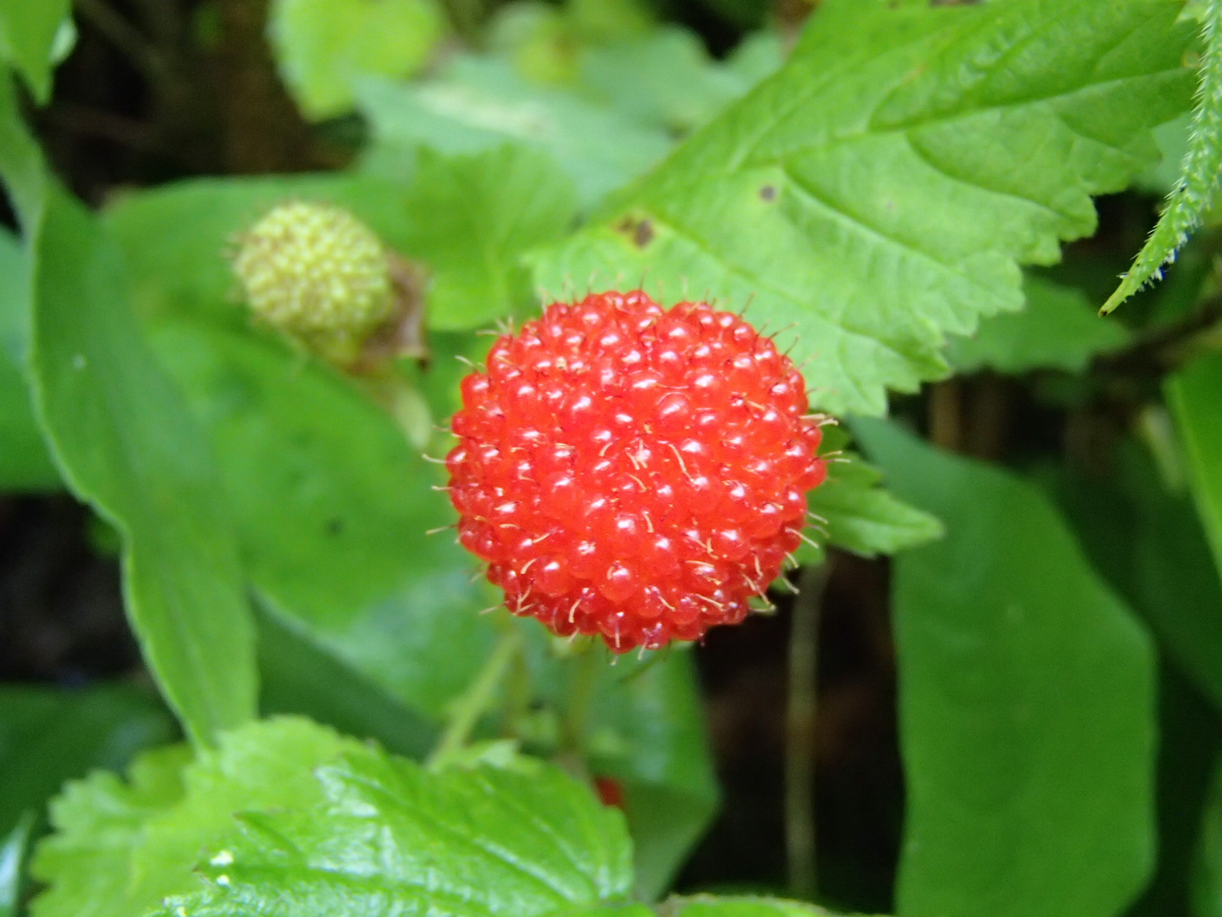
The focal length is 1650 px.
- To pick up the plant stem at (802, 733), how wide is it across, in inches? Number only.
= 0.1
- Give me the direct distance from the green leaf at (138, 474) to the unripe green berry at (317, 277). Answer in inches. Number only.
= 0.7
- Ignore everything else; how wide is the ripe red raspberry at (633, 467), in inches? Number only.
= 0.7
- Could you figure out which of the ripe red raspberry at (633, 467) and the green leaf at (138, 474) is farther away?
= green leaf
